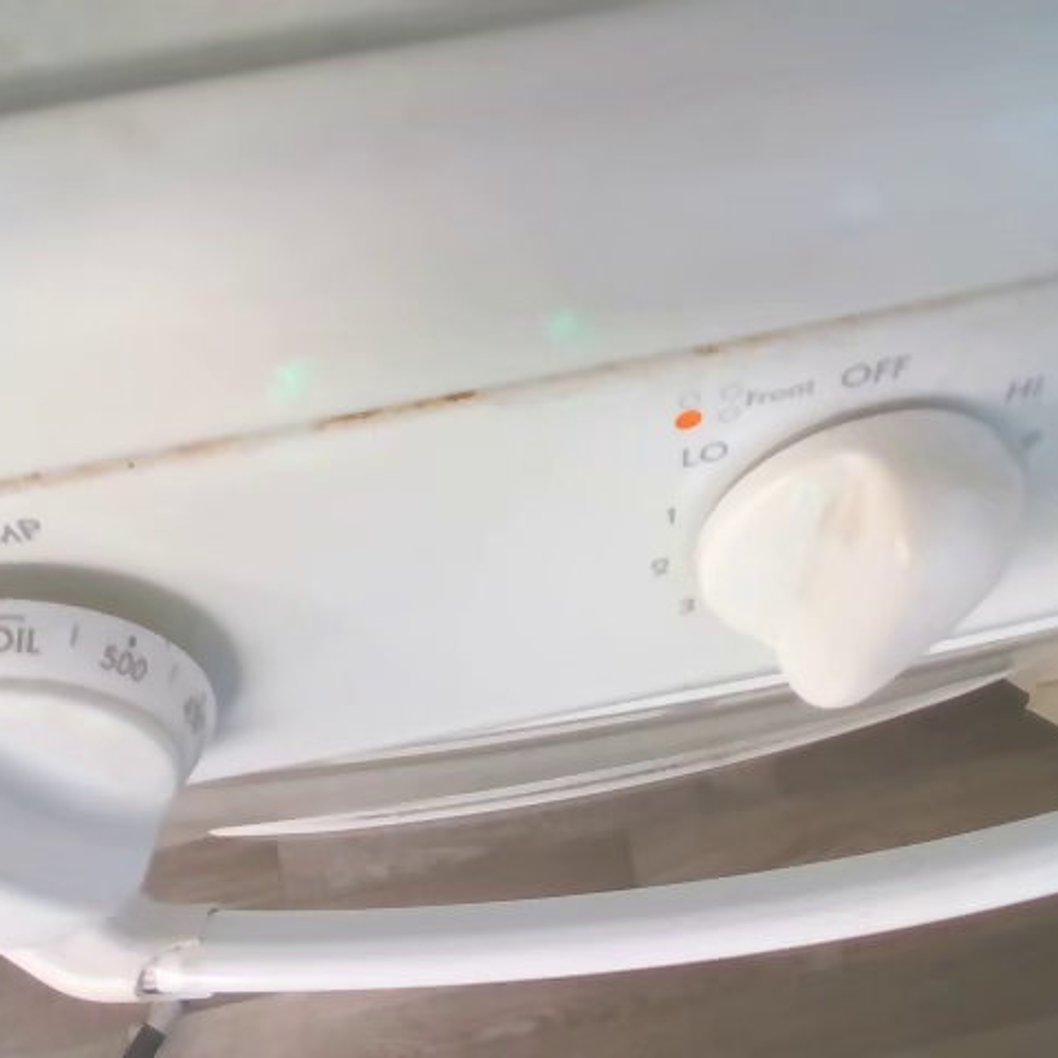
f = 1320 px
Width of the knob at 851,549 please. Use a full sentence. For the knob at 851,549, the width is 1.9 in.
